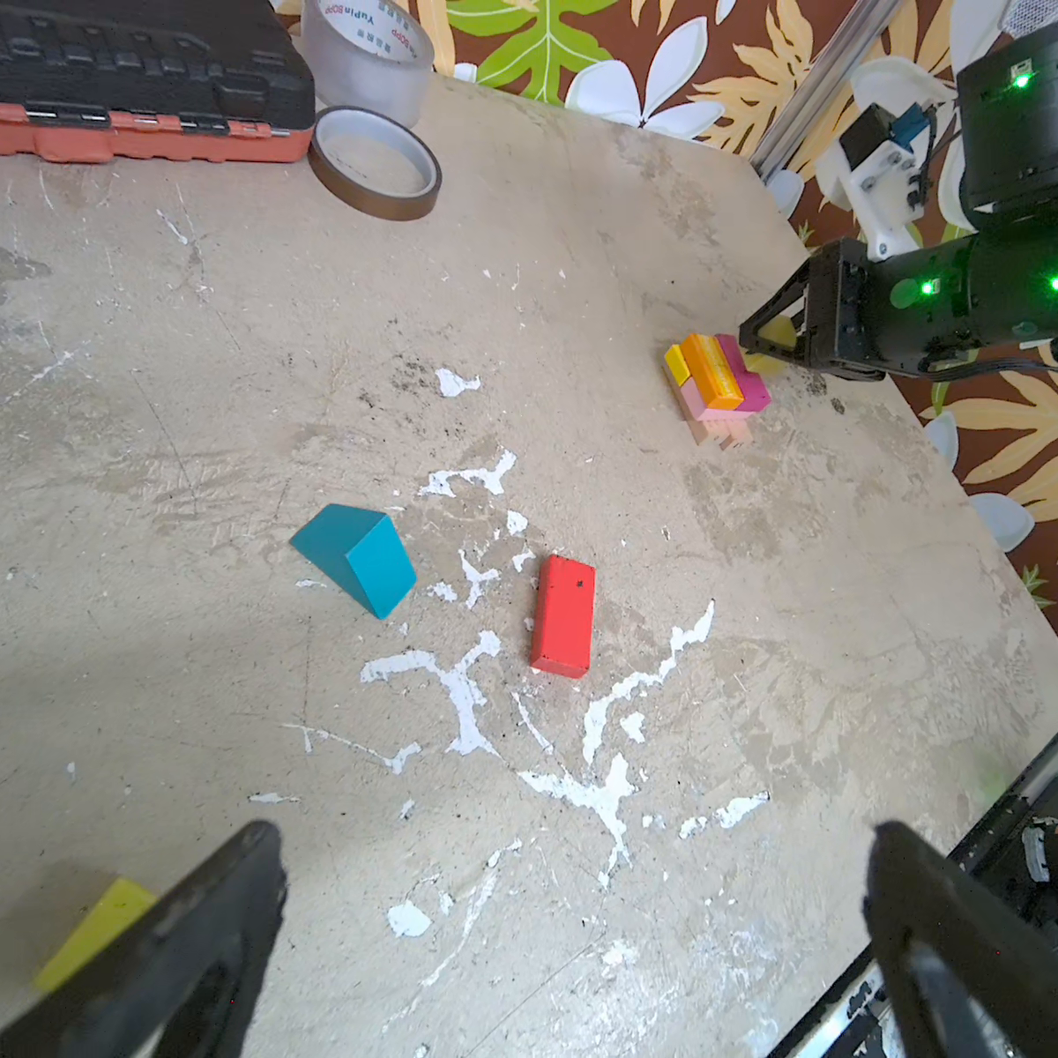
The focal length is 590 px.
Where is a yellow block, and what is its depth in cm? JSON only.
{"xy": [716, 383], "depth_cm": 44.1}
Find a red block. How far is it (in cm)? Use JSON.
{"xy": [569, 578], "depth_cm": 33.8}
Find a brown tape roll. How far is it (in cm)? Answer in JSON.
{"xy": [346, 119], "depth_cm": 43.2}
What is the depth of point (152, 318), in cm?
30.8
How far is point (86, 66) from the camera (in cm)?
29.5
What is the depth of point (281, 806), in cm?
24.0
